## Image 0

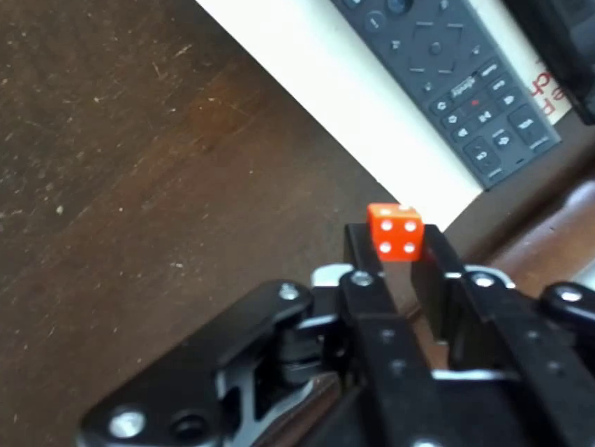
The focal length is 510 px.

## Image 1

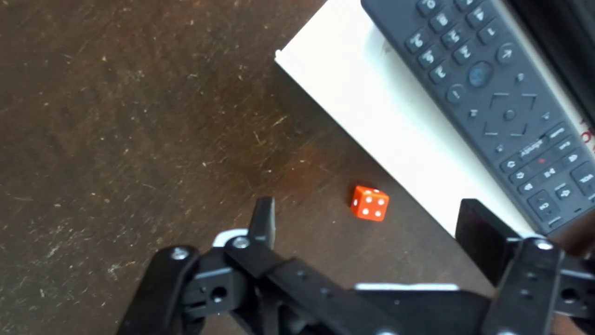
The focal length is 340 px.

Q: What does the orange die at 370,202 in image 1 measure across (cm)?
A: 2.0 cm
